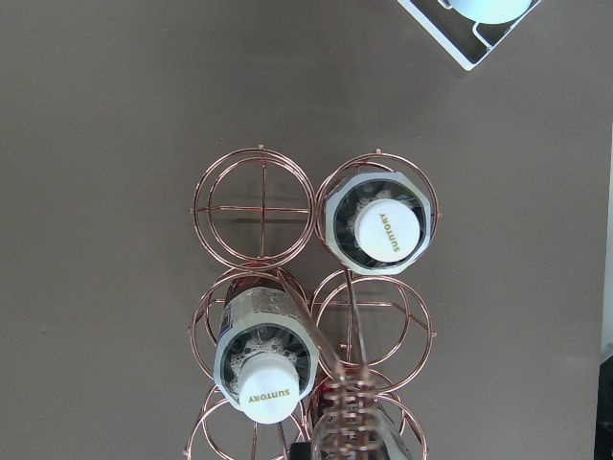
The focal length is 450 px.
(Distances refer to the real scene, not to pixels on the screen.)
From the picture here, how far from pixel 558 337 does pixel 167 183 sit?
41.4 centimetres

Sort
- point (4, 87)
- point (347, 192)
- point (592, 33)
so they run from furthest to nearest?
point (592, 33) → point (4, 87) → point (347, 192)

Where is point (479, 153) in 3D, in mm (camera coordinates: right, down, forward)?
(169, -77, 437)

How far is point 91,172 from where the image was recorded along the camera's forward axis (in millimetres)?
411

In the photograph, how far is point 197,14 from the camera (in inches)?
16.36

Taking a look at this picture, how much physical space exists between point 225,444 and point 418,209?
309mm

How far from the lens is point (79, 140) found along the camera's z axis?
1.345ft

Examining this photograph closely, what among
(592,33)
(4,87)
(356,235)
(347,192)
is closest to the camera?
(356,235)

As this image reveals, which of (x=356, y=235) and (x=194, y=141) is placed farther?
(x=194, y=141)

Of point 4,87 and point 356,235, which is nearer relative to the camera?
point 356,235

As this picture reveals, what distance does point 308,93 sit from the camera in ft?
1.393

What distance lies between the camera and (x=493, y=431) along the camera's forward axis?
0.444 meters

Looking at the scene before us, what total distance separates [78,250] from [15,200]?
0.236ft

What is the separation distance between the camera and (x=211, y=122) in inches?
16.48

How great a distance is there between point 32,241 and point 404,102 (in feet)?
1.224

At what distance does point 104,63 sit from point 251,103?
0.138 meters

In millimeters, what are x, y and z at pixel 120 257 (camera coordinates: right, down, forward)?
(-174, 23, 415)

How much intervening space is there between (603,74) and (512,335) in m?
0.278

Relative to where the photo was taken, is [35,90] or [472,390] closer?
[35,90]

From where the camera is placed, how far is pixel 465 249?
438 millimetres

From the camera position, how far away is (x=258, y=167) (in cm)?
42.3

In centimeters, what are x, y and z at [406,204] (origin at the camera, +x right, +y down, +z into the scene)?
(5.6, -1.6, 25.0)

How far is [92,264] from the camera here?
413 millimetres
